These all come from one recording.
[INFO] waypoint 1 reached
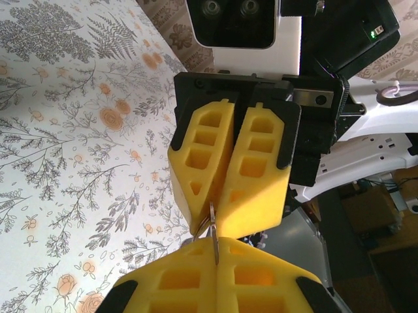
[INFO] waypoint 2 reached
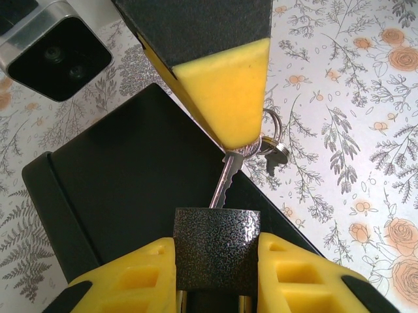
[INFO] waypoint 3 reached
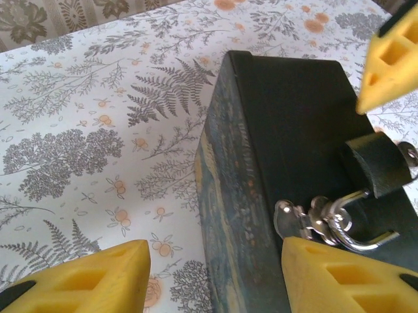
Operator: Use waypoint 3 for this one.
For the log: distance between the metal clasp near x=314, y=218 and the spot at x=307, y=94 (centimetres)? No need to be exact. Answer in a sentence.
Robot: The metal clasp near x=314, y=218 and the spot at x=307, y=94 are 8 cm apart.
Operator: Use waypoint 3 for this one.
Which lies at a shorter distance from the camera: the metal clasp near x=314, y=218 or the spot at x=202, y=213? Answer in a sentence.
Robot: Of the metal clasp near x=314, y=218 and the spot at x=202, y=213, the shallower in depth is the metal clasp near x=314, y=218.
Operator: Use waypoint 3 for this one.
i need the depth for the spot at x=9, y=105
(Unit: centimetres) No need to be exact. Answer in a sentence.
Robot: Relative to the camera, the spot at x=9, y=105 sits at a depth of 32 cm.
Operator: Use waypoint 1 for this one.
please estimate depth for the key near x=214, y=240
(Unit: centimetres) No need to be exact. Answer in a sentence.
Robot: The distance between the lens and the key near x=214, y=240 is 8 cm.
